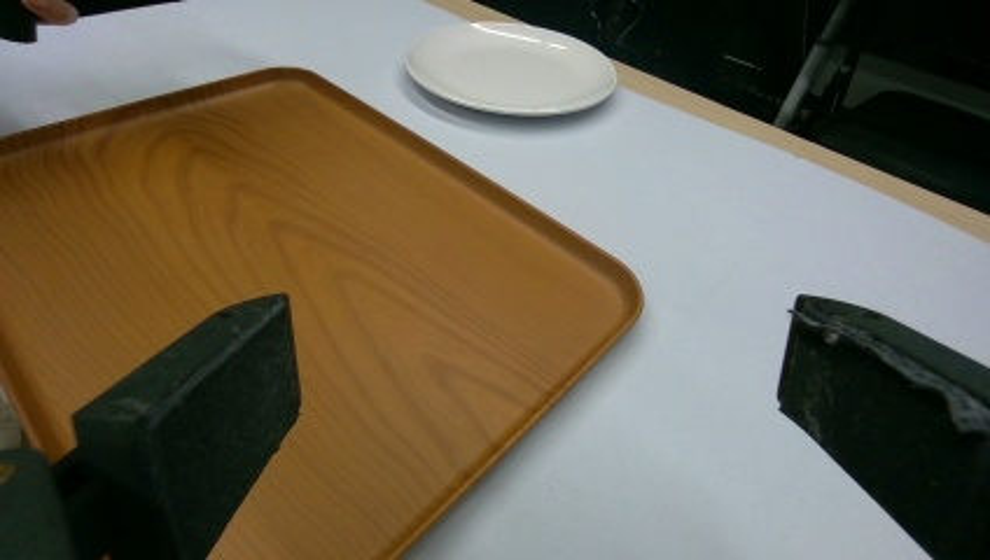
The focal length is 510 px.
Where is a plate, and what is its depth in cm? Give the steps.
Location: (510, 68)
Edge pixels: (409, 70), (615, 70)
Apparent size = 615 − 409 = 206 px
Real size ≈ 19.7 cm
Distance = focal length × real size ÷ apparent size = 510 × 19.7 ÷ 206 = 48.8 cm
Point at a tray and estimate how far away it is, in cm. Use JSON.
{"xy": [232, 192], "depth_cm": 32.9}
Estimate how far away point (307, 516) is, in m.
0.196
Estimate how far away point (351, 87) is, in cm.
45.2
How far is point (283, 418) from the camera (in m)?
0.083
